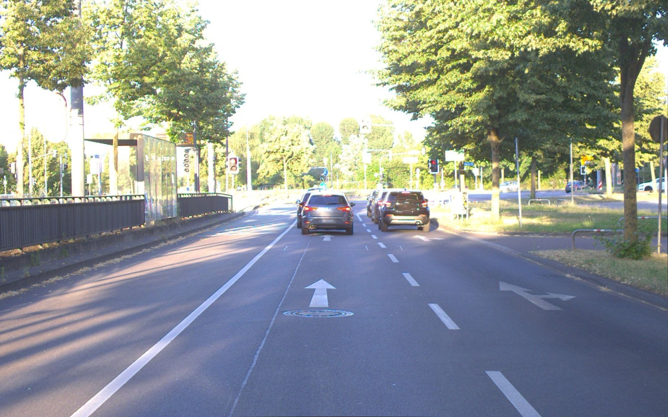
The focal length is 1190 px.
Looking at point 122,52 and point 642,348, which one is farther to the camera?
point 122,52

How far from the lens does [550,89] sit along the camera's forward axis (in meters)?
41.1

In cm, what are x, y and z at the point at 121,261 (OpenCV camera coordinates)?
(-439, 119, 2495)

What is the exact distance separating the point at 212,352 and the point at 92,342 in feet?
4.93

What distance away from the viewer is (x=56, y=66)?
23.2 m

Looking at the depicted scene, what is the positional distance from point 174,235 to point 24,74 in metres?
10.2

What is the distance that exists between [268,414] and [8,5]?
16.9m

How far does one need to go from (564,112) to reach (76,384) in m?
33.4

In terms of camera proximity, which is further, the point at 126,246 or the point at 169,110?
the point at 169,110

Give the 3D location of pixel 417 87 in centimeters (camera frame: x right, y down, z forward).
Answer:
(321, -434, 4463)

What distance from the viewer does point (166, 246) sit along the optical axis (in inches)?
1222

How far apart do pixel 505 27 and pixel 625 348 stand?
1103 cm

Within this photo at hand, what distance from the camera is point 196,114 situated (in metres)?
50.7

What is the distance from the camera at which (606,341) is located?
12304 millimetres

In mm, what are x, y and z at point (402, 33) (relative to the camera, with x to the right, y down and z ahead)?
(2426, -5849, 41057)

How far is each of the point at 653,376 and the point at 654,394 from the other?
100cm

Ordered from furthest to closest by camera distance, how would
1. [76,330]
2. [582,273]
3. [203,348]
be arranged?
1. [582,273]
2. [76,330]
3. [203,348]

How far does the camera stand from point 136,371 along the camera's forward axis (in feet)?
32.8

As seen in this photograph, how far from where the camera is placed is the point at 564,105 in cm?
4125

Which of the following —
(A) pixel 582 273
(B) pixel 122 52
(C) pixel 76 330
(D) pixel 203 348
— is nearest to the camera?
(D) pixel 203 348

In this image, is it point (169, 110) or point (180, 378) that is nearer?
point (180, 378)

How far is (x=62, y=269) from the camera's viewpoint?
20.2 metres

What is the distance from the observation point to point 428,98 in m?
42.5
